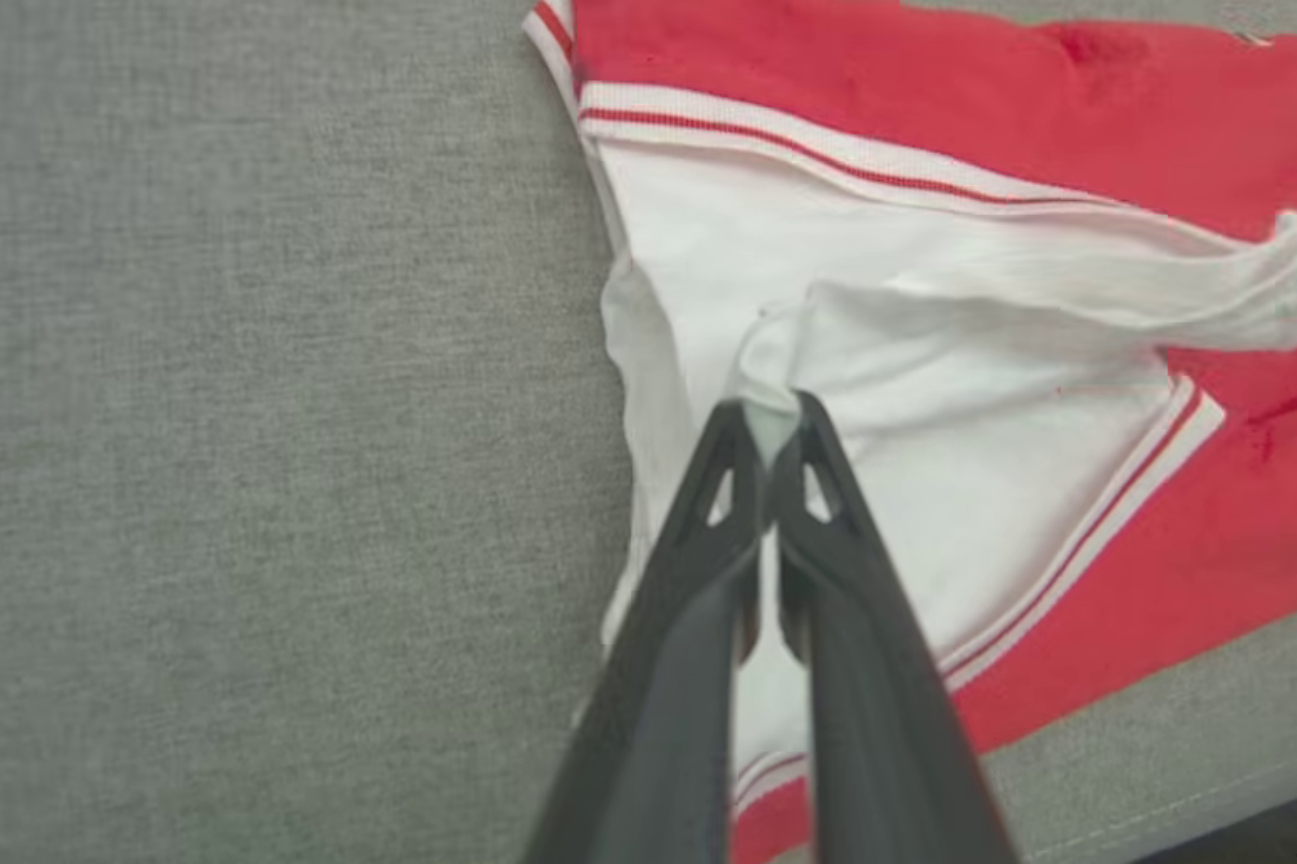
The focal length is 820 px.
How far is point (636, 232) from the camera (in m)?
0.166
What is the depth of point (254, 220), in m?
0.155
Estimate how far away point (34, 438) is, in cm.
13.7
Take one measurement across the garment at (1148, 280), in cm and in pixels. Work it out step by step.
Actual size ≈ 18.4 cm
Endpoints: (1106, 690), (1175, 26)
Size in pixels = √((1175 - 1106)² + (690 - 26)²) = 668 px
